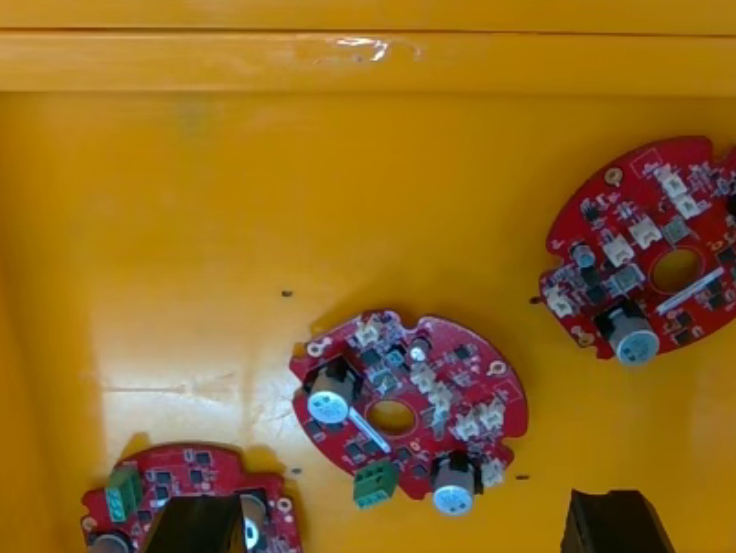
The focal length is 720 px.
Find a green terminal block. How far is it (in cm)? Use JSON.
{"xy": [372, 484], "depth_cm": 28.8}
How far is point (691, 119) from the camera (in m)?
0.25
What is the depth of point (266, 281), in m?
0.27
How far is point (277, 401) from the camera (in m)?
0.29
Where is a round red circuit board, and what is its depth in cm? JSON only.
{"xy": [454, 387], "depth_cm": 27.2}
